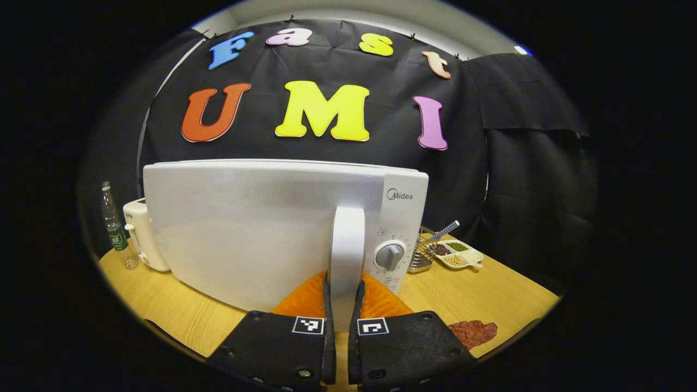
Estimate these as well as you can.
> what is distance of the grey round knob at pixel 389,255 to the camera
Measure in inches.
Maybe 7.6 inches.
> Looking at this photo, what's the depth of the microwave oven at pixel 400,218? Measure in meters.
Roughly 0.184 meters.
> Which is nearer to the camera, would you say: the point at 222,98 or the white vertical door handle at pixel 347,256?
Pretty sure it's the white vertical door handle at pixel 347,256.
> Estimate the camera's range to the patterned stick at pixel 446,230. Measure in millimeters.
Roughly 305 millimeters from the viewpoint.
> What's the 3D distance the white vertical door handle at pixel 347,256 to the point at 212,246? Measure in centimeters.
Estimated: 12.4 centimeters.
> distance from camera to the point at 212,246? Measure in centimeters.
Estimated at 11.8 centimeters.
